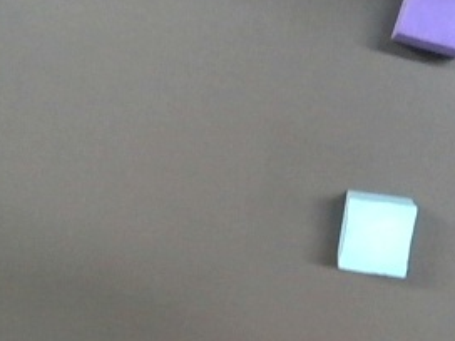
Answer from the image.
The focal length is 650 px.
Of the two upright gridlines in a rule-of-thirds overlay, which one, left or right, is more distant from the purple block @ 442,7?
left
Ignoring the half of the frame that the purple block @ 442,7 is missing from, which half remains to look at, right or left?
right
